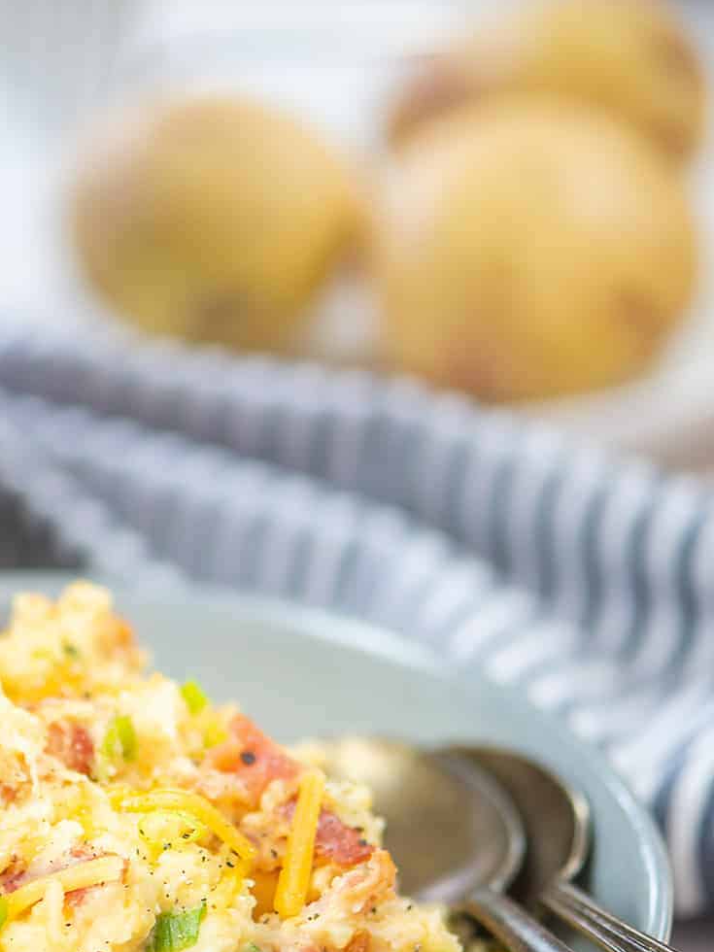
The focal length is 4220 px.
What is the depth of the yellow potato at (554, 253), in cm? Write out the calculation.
Edges: (369, 253), (702, 253)
True span ≈ 5.5 cm
Apparent span = 702 − 369 = 333 px
Depth = focal length × true span ÷ apparent span = 4220 × 5.5 ÷ 333 = 69.7 cm
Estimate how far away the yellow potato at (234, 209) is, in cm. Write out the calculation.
Edges: (65, 224), (364, 224)
True span ≈ 5.2 cm
Apparent span = 364 − 65 = 299 px
Depth = focal length × true span ÷ apparent span = 4220 × 5.2 ÷ 299 = 73.4 cm
